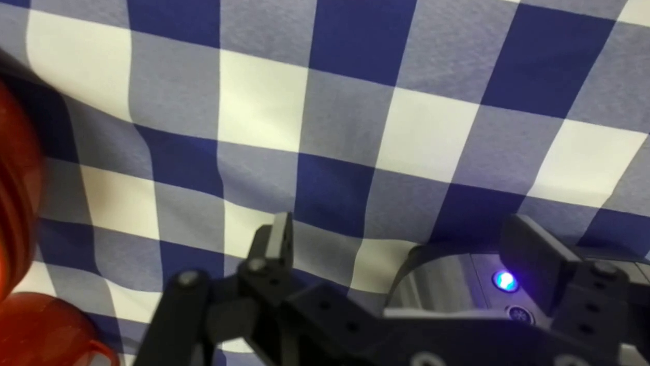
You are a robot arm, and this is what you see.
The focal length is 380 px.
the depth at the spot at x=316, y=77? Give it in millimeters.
178 millimeters
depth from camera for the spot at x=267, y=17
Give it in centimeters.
16.7 centimeters
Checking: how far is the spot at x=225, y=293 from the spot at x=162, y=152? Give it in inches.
4.7 inches
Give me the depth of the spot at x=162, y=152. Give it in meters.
0.204 meters
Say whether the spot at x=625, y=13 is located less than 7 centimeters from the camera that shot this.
nope
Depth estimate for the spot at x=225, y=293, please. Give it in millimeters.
110 millimeters
